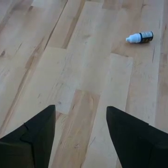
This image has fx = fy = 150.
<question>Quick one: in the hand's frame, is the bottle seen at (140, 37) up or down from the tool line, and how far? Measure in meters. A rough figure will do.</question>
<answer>up 0.04</answer>
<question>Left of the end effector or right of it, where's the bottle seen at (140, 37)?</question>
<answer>right</answer>
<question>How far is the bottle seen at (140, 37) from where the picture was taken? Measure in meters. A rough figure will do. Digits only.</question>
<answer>0.28</answer>
